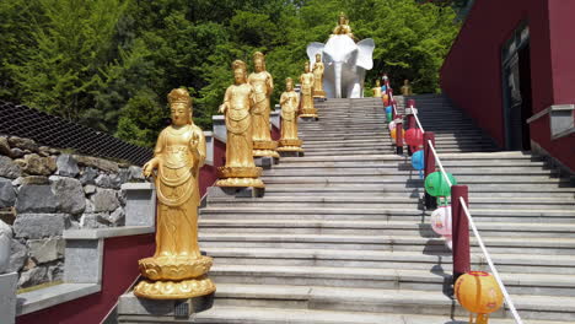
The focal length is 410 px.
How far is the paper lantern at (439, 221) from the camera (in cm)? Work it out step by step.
Opposite edges: (445, 205), (445, 237)
Actual size ≈ 35.6 cm
Size in pixels = 237 - 205 = 32 px
Distance = focal length × actual size / size in pixels = 410 × 35.6 / 32 = 456.1 cm
